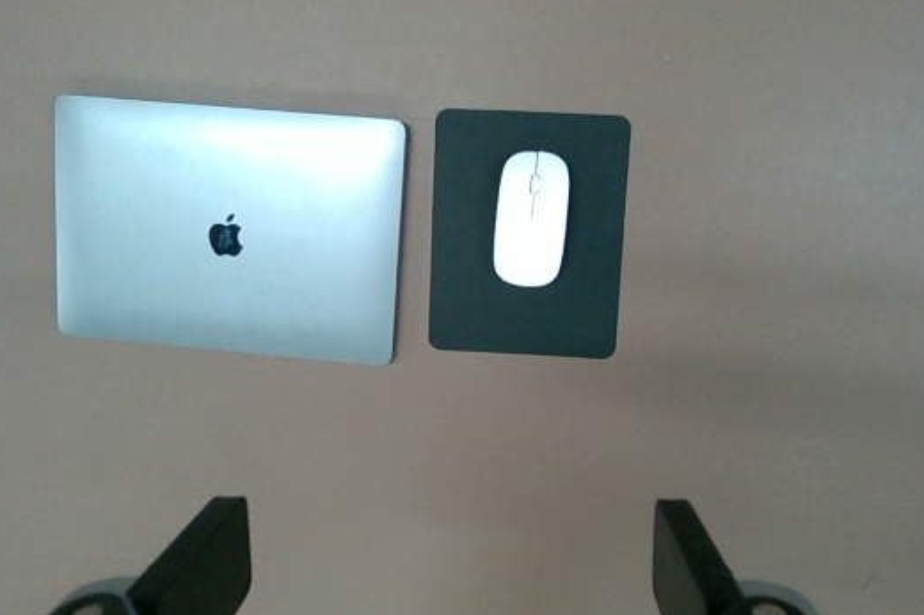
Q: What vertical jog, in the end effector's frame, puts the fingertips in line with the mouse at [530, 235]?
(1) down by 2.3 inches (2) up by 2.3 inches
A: 2
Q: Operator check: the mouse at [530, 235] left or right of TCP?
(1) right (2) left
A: 1
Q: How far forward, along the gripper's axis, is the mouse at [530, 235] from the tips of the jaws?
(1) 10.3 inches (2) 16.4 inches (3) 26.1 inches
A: 2
